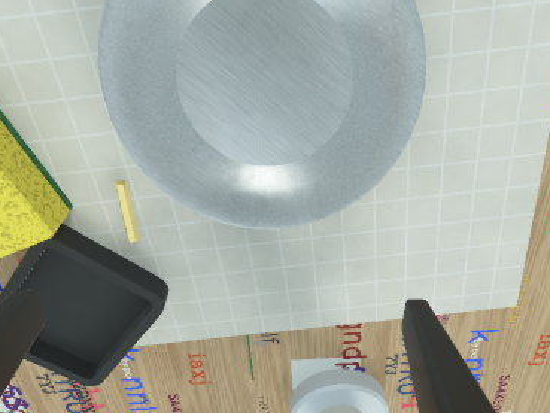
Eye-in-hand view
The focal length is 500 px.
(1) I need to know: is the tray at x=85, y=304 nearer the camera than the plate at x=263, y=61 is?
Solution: no
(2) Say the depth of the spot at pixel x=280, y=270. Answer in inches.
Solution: 14.8
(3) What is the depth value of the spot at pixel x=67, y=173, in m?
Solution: 0.338
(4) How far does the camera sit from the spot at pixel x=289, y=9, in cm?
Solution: 28.8
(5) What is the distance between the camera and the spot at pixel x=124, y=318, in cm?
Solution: 39.2
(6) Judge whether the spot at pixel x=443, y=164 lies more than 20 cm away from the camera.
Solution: yes
